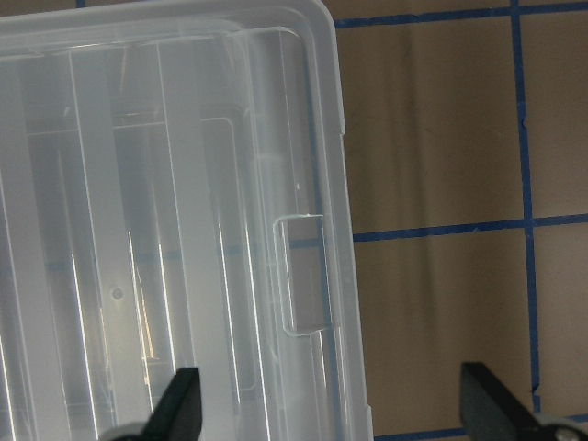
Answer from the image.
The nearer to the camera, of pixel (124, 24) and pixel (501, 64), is pixel (124, 24).
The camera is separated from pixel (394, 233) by nineteen inches.
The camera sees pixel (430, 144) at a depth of nineteen inches.
